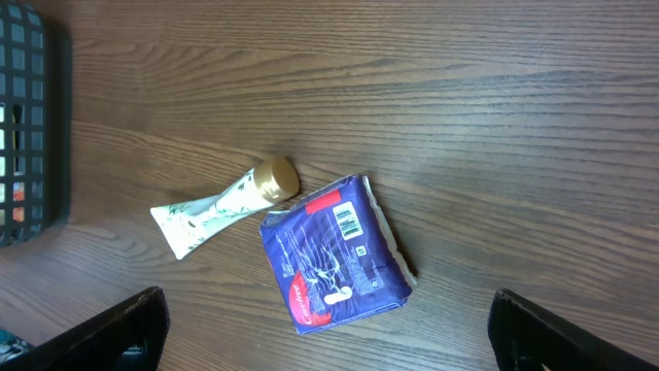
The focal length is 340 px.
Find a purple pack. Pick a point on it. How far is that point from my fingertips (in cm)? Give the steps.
Where the fingertips would meet: pixel (325, 306), depth ≈ 9.5 cm
Purple pack: pixel (344, 277), depth ≈ 31.4 cm
Forward = object depth − fingertip depth = 31.4 − 9.5 = 21.9 cm
Right of the fingertips ≈ 1.7 cm
Down from the fingertips ≈ 5.3 cm
Straight-line distance = √(forward² + right² + down²) = √(21.9² + 1.7² + 5.3²) = 22.6 cm
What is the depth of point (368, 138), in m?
0.357
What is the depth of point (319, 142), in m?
0.378
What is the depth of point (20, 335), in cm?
63.4
